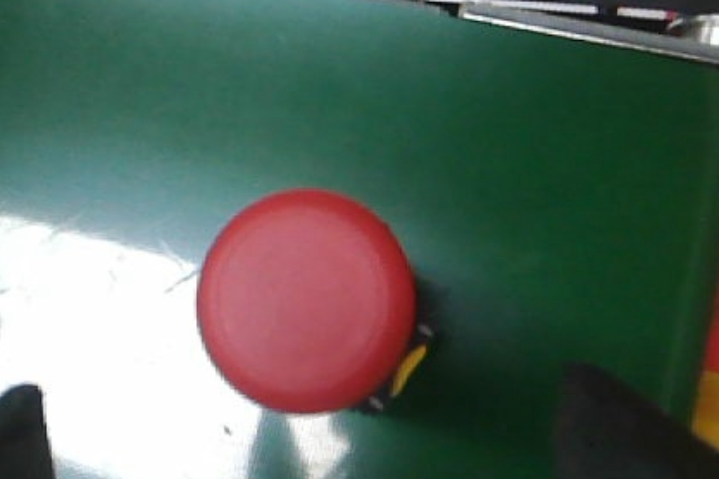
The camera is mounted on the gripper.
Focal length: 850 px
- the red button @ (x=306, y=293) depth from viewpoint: 12.7 centimetres
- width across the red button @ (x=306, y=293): 3.3 centimetres
